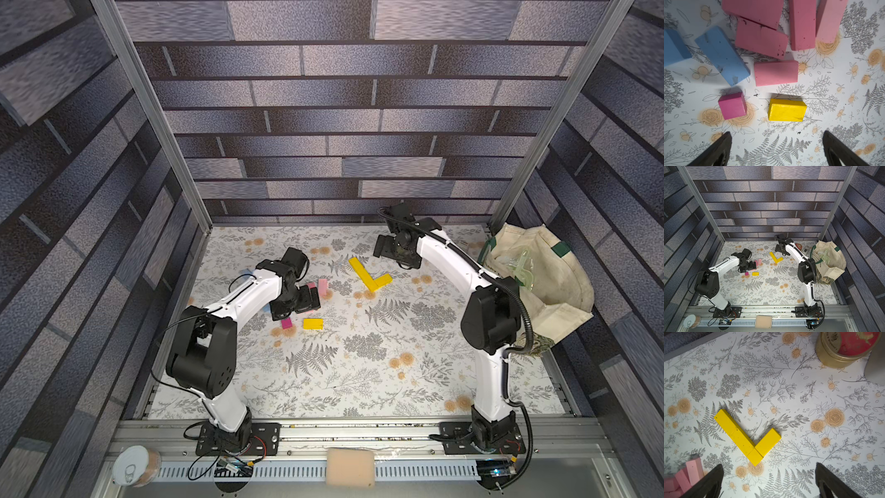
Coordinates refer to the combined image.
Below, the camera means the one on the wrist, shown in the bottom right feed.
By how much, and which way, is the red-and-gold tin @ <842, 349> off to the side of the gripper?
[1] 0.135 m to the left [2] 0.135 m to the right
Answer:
2
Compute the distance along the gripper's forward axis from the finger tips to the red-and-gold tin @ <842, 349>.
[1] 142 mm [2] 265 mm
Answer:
1
